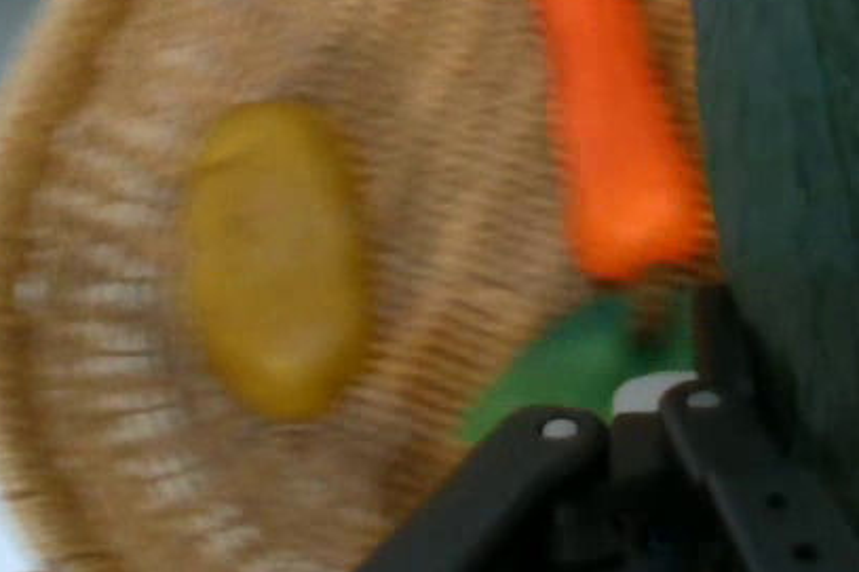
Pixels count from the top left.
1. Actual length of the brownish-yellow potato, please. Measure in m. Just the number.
0.088
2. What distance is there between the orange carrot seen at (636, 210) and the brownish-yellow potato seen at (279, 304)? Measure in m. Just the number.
0.100
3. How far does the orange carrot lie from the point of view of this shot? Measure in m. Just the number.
0.356
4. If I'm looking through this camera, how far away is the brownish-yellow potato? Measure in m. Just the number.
0.347
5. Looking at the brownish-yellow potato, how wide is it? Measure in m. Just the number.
0.047
